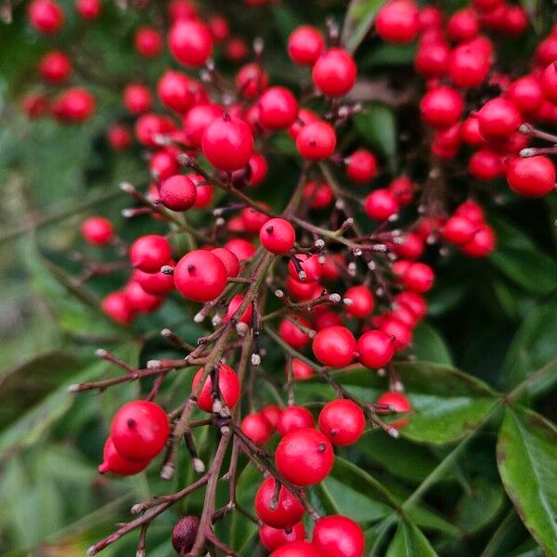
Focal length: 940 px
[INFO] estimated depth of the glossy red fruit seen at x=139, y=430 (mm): 129
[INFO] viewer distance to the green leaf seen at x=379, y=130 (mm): 184
